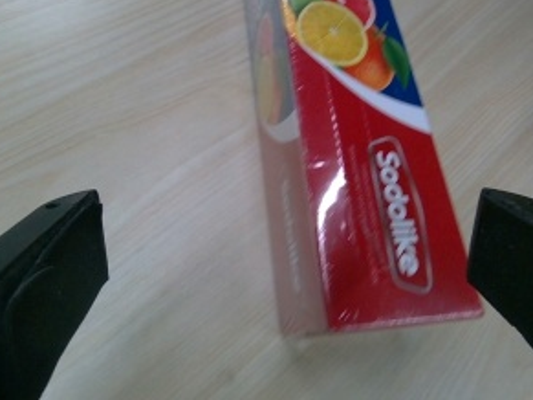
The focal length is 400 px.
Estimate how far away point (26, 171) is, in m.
0.17
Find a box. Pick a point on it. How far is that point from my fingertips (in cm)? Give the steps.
Where the fingertips would meet: at (281, 206), depth ≈ 11.4 cm
Box: at (369, 250), depth ≈ 12.6 cm
Forward = object depth - fingertip depth = 12.6 - 11.4 = 1.2 cm
Right of the fingertips ≈ 2.9 cm
Down from the fingertips ≈ 1.5 cm
Straight-line distance = √(forward² + right² + down²) = √(1.2² + 2.9² + 1.5²) = 3.5 cm
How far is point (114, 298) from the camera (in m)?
0.15
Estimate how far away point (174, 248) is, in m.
0.17
